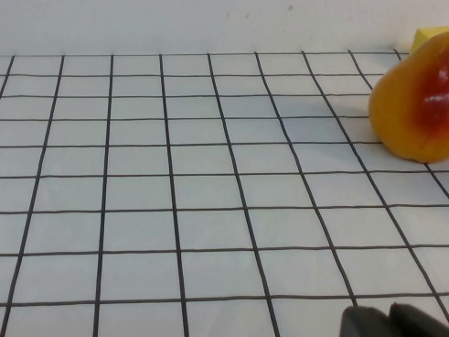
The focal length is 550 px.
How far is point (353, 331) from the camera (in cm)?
10.6
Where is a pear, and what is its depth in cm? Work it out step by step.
Pixel: (423, 105)
Opposite edges: (415, 49), (415, 160)
Apparent size = 160 - 49 = 111 px
True size ≈ 8.5 cm
Depth = focal length * true size / apparent size = 550 * 8.5 / 111 = 42.1 cm
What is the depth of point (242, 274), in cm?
35.4
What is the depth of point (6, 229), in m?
0.387
